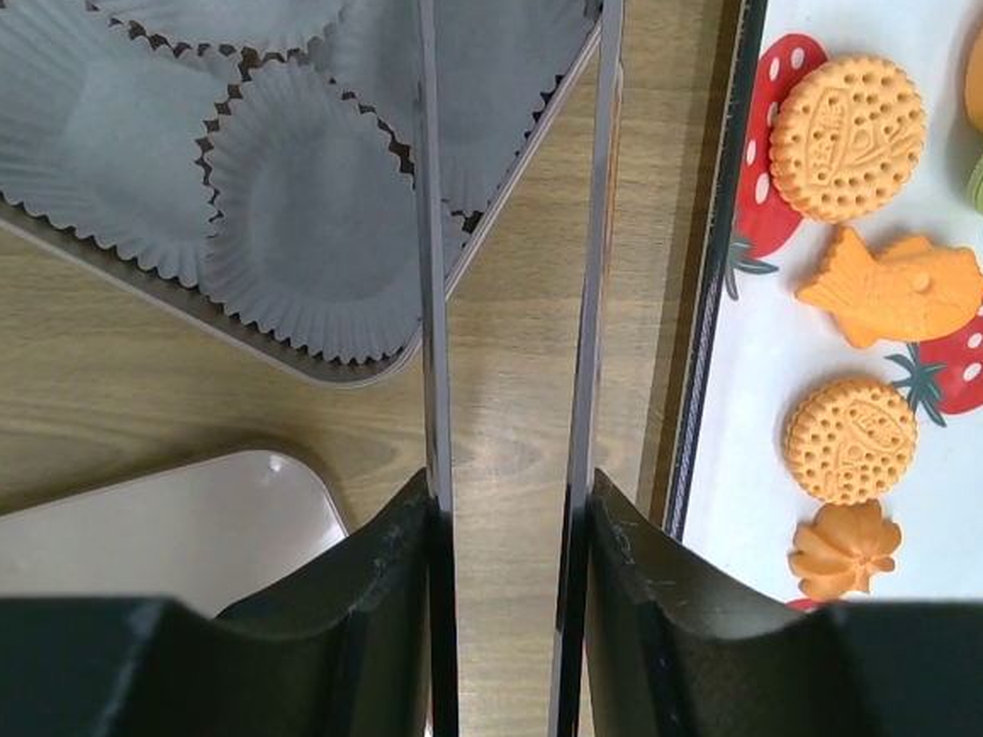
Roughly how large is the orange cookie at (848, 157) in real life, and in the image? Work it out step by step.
True span ≈ 4.7 cm
Opposite edges: (848, 58), (848, 219)
Span in the image = 219 - 58 = 161 px
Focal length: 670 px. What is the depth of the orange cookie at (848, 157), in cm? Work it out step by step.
Depth = focal length · true span / span in the image = 670 · 4.7 / 161 = 19.6 cm
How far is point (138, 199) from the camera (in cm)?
17.3
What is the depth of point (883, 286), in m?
0.217
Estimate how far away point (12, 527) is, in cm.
22.7
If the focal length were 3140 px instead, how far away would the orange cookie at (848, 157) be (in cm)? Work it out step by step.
Depth = focal length · true span / span in the image = 3140 · 4.7 / 161 = 91.7 cm
